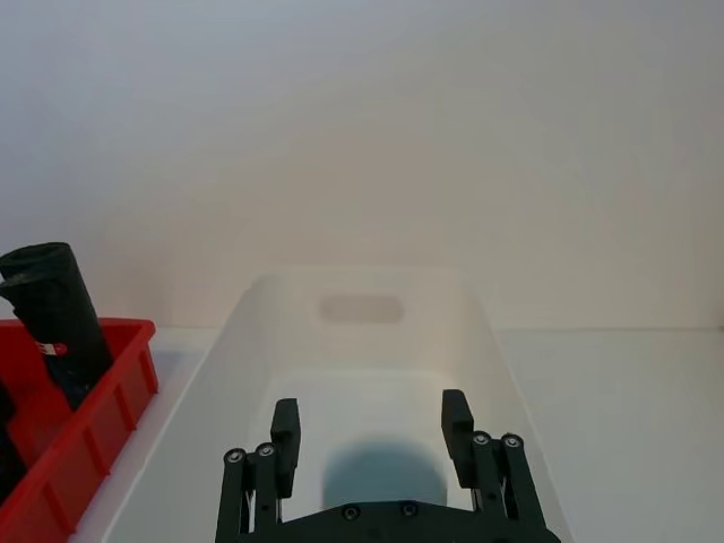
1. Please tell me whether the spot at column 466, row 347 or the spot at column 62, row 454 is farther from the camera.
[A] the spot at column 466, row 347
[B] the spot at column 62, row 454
A
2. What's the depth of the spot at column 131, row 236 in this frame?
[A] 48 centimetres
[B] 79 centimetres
A
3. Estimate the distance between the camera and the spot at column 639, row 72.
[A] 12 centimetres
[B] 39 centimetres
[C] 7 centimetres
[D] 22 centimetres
B
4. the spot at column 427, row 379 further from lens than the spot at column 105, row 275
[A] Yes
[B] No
B
